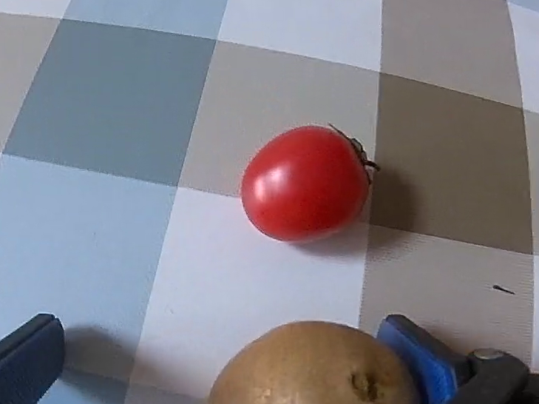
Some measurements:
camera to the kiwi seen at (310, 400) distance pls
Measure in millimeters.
109 millimeters.
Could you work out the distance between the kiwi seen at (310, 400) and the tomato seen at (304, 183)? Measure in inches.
2.5 inches.
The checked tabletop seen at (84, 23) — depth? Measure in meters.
0.210 meters.
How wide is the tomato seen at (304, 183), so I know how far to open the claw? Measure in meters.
0.040 meters.
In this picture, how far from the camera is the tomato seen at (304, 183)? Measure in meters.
0.153 meters.
